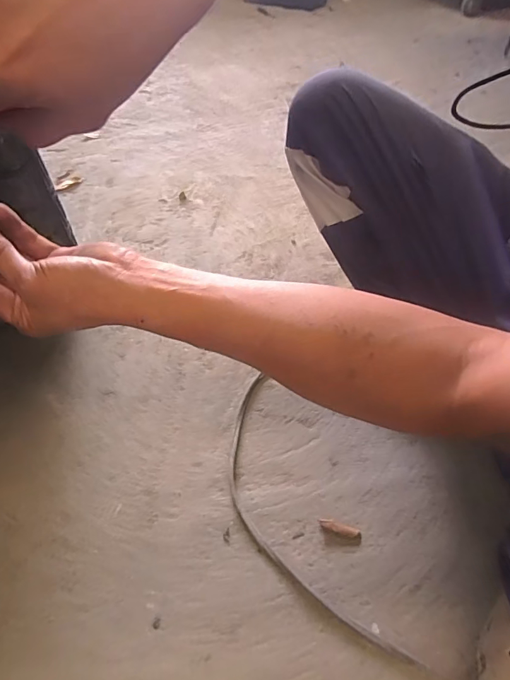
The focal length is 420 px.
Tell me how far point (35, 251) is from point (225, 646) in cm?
45.6

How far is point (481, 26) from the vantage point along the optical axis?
202.4 centimetres

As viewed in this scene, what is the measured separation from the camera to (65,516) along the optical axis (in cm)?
57.1

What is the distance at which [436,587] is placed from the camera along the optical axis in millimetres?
504

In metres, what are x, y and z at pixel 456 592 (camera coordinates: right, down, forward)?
(0.240, 0.300, 0.501)

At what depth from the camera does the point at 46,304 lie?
300 millimetres

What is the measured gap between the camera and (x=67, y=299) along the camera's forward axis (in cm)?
29.8

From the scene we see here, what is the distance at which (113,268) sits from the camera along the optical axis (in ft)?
1.02

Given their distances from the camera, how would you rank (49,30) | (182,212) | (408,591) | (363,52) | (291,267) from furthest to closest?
(363,52) > (182,212) > (291,267) > (408,591) > (49,30)

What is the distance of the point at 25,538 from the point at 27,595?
70mm

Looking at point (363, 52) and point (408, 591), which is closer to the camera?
point (408, 591)

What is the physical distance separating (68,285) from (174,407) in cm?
41.6

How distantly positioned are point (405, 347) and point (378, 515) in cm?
37.3

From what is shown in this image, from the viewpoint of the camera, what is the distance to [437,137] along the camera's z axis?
0.46 m

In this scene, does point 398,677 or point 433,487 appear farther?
point 433,487

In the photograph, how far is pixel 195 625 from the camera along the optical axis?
484 millimetres

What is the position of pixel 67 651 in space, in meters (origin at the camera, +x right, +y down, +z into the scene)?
(-0.208, 0.347, 0.468)

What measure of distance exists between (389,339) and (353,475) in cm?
37.9

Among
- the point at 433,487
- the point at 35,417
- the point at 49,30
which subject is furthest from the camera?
the point at 35,417

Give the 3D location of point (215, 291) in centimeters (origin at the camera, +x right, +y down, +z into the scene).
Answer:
(-2.9, -3.6, 31.0)

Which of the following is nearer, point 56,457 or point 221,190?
point 56,457

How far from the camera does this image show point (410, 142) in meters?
0.45

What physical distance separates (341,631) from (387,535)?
4.96 inches
